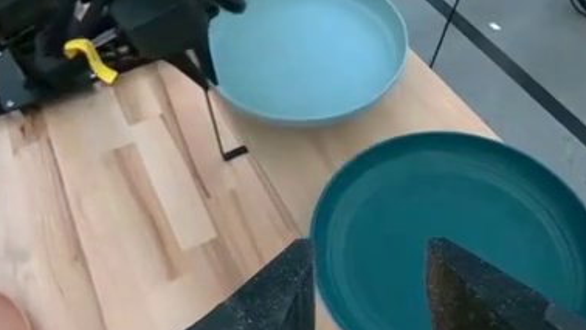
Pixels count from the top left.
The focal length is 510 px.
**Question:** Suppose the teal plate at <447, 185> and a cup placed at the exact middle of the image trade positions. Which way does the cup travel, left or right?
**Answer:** right

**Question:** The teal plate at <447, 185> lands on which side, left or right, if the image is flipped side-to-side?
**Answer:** left

